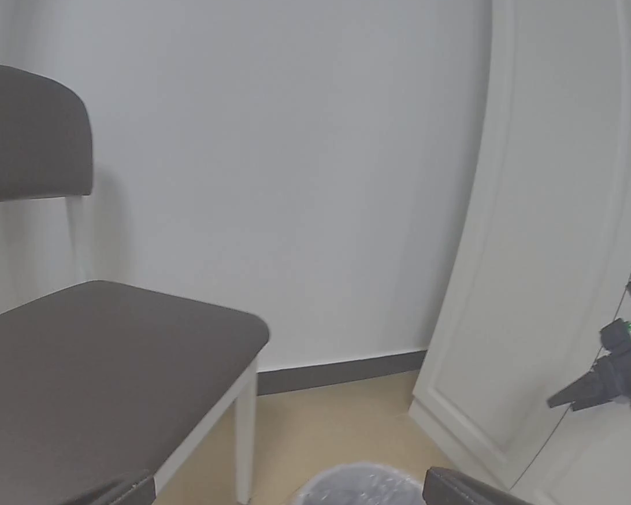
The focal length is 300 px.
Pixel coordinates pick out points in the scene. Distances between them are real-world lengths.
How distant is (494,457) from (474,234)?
536 mm

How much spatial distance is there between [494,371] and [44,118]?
992 millimetres

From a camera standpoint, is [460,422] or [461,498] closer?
[461,498]

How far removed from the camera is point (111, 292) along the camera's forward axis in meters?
0.418

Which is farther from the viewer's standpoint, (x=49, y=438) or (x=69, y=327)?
(x=69, y=327)

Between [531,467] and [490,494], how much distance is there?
0.699 metres

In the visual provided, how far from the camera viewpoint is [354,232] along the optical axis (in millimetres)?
857

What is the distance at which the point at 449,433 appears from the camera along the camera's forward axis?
2.264 feet

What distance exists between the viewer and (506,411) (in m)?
0.553

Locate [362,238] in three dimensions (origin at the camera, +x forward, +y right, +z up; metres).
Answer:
(0.872, 0.134, 0.043)

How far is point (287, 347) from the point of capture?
85.3 cm

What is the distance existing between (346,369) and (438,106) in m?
0.886

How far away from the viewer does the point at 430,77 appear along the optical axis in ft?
2.739

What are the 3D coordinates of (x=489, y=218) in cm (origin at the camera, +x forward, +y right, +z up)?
(67.4, 40.6, 9.4)

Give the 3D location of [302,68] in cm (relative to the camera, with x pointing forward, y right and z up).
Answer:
(68.8, -2.3, 44.1)

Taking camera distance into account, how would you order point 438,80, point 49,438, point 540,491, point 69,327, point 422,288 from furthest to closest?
1. point 422,288
2. point 438,80
3. point 540,491
4. point 69,327
5. point 49,438

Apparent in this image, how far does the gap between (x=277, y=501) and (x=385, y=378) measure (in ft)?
2.146

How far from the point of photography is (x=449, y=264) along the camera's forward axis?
105.8cm

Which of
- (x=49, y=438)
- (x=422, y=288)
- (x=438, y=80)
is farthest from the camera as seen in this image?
(x=422, y=288)

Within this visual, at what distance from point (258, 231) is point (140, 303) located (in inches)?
15.12

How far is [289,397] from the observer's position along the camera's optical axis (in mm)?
866

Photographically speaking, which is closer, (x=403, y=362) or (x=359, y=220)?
(x=359, y=220)

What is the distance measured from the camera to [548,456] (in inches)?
17.19
